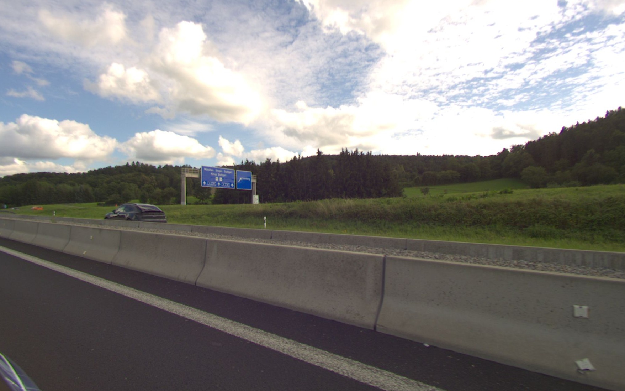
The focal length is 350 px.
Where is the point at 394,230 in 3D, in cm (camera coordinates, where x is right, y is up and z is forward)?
(541, -226, 2390)

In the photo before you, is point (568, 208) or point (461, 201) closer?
point (568, 208)

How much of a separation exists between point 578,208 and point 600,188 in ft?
22.3

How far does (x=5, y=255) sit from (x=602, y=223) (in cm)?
2521

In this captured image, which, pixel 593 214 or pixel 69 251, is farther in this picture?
pixel 593 214

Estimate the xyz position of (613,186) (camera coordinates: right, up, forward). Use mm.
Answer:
(20811, 633, 25625)

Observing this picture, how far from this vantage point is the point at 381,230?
24634 millimetres

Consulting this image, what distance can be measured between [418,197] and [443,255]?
2686 centimetres

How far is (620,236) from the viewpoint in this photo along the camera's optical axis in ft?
57.4

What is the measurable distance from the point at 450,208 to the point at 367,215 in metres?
5.77

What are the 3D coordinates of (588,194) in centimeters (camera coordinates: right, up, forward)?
(1700, 5, 2275)

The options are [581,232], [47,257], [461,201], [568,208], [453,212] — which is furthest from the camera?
[461,201]

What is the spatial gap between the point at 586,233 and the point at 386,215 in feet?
36.8

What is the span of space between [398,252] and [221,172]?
70.1m

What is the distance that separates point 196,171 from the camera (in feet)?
223

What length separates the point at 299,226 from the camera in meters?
29.1

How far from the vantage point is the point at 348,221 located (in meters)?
27.5

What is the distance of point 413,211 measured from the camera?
82.4 ft

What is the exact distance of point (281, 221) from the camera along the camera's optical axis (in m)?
31.2

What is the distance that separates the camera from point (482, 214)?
73.0ft

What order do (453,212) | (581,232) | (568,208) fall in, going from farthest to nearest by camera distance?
(453,212) → (568,208) → (581,232)

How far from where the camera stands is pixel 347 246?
6.94m

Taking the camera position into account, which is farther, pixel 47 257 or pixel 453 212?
pixel 453 212
